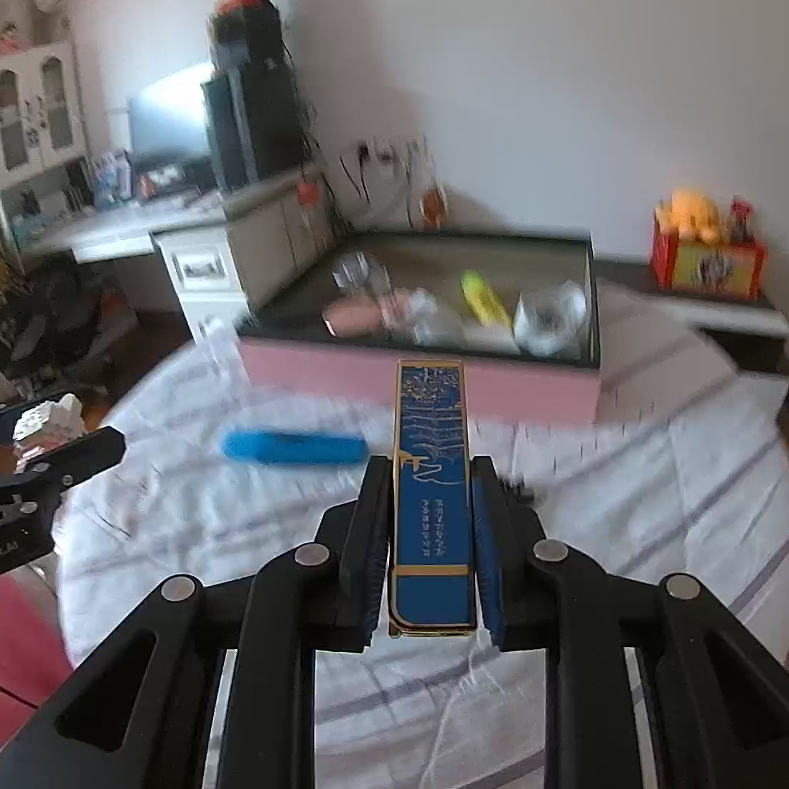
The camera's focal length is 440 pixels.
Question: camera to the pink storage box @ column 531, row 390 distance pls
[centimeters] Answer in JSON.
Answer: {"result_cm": 27.7}

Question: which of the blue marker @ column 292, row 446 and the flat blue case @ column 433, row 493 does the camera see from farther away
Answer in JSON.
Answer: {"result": "blue marker"}

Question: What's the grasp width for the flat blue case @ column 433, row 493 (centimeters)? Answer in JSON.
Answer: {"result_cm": 1.8}

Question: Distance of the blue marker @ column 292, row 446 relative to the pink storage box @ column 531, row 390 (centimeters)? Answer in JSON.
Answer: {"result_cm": 15.9}

